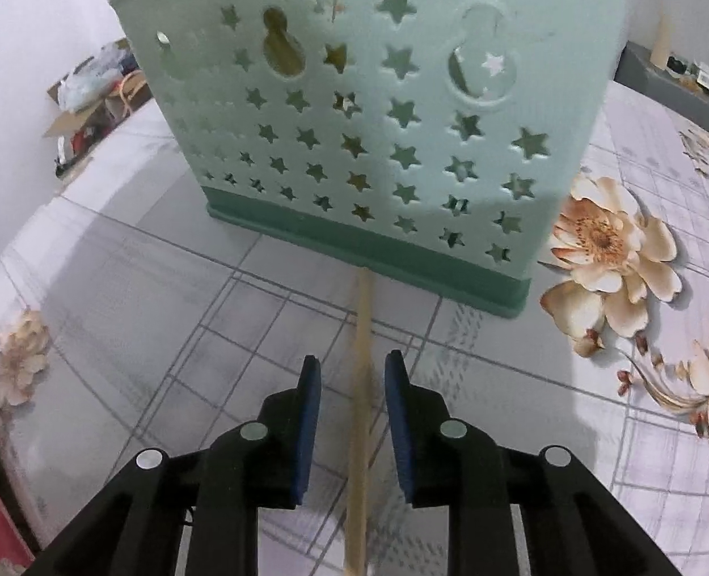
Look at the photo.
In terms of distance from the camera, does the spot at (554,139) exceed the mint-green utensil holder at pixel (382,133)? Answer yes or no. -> No.
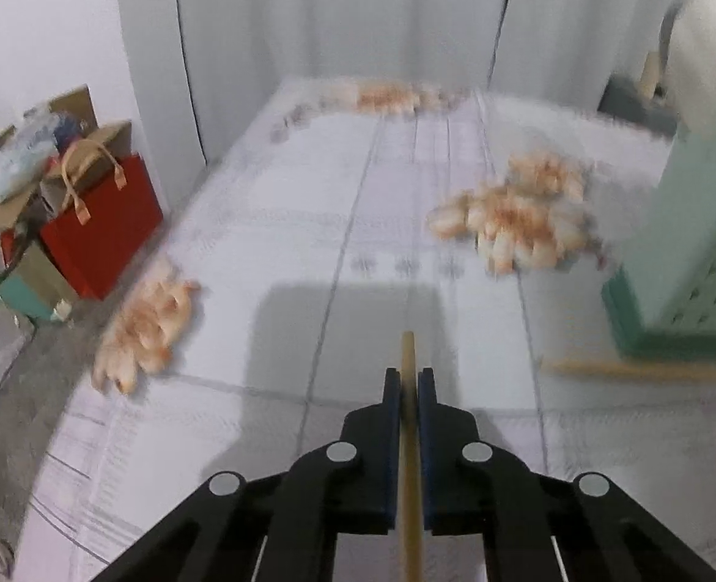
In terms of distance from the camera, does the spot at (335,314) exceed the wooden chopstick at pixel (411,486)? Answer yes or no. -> Yes.
